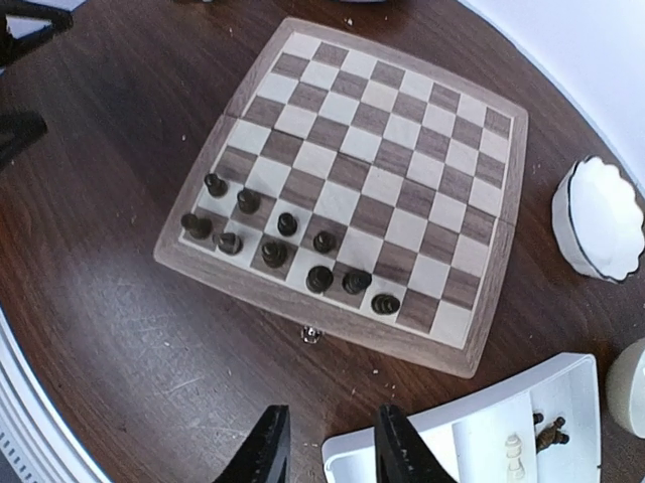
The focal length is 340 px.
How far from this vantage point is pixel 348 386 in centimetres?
27.1

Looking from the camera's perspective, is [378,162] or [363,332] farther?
[378,162]

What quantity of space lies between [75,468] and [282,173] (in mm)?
366

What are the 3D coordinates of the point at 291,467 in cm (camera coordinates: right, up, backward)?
(-3.1, -19.9, -25.1)

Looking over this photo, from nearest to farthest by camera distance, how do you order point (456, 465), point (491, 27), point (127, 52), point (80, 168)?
point (456, 465) → point (80, 168) → point (127, 52) → point (491, 27)

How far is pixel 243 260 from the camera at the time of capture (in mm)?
263

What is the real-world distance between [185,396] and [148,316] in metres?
0.08

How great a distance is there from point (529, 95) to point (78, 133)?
21.35 inches

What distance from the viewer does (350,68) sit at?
308 millimetres

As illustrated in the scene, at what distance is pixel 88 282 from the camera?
271 millimetres

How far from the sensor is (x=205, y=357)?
0.876 feet

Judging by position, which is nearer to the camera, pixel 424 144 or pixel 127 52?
pixel 424 144

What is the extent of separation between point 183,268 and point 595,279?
0.43 m

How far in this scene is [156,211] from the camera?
0.952 feet

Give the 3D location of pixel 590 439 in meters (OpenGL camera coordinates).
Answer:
(0.269, -0.205, -0.236)

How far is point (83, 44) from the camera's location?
1.079 ft

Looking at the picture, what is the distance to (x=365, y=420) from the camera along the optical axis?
265 millimetres

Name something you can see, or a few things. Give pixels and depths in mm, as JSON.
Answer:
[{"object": "board", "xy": [376, 152], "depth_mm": 289}]
